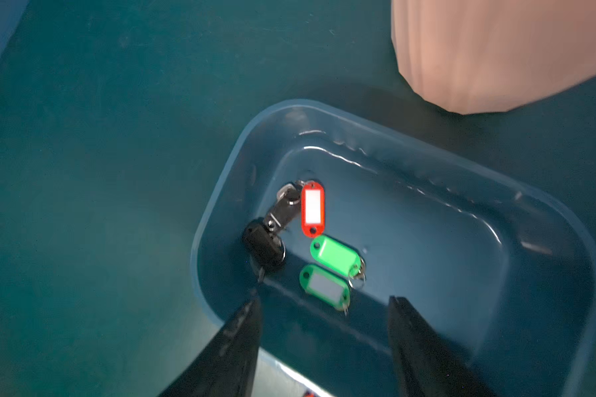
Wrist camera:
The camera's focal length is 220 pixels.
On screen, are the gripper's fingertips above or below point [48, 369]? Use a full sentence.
The gripper's fingertips appear above point [48, 369] in the image.
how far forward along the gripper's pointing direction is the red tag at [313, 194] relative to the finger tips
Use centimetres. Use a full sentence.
For the fingertips to be even with the red tag at [313, 194], the arm must advance 12.7 cm.
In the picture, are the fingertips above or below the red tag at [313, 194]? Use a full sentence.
The fingertips appear below the red tag at [313, 194] in the picture.
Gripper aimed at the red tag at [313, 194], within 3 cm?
Yes
